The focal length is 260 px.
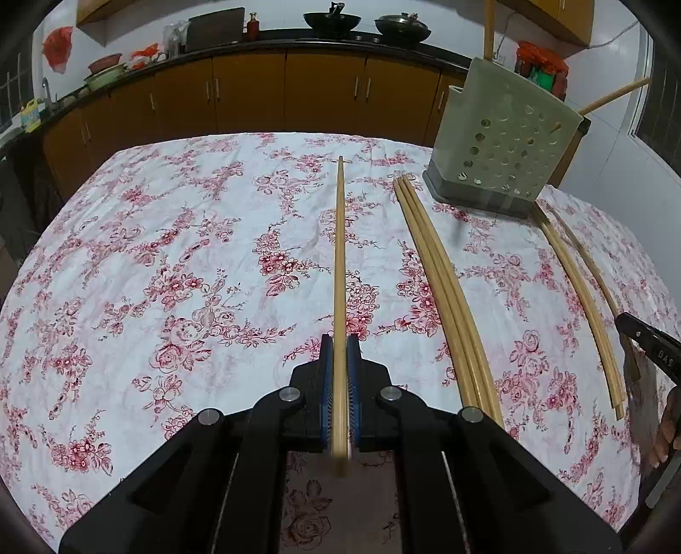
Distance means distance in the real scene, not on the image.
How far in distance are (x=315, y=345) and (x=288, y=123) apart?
1374 millimetres

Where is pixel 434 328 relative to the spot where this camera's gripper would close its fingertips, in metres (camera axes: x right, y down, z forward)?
(0.056, -0.004, 0.015)

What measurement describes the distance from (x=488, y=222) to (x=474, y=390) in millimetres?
174

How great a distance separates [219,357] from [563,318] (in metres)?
0.25

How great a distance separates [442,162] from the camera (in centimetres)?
21.7

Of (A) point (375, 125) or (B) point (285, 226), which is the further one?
(A) point (375, 125)

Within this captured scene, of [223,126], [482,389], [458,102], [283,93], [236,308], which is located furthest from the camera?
[223,126]

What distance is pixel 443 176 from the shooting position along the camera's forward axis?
21.9cm

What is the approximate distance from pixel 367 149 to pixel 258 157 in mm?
127

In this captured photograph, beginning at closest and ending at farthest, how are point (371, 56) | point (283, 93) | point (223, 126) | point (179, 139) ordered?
point (179, 139), point (371, 56), point (283, 93), point (223, 126)

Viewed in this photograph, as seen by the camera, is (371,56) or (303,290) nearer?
(303,290)

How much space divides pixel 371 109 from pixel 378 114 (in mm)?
47

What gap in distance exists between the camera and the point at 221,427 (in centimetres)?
6.3

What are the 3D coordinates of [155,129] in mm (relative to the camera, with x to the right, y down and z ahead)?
(-1092, -875, 1090)

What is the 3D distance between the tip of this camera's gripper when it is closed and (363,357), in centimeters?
1.4

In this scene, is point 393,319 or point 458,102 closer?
point 393,319

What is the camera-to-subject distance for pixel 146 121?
103.3 cm

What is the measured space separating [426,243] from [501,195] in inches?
4.90

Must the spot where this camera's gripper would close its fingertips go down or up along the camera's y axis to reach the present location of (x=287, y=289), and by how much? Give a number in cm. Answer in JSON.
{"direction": "up", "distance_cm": 2.7}

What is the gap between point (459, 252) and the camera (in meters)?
0.19

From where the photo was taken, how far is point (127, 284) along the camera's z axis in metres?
0.14

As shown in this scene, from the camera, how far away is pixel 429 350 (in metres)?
0.14

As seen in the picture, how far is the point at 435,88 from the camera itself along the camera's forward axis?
1.02 metres

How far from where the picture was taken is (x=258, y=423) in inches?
2.55

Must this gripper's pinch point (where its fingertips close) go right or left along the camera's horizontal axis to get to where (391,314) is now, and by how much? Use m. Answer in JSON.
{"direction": "right", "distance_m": 0.030}

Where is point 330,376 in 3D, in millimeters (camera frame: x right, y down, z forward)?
(-3, 37, 92)

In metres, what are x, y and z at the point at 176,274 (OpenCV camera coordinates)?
(-0.108, -0.002, 0.150)
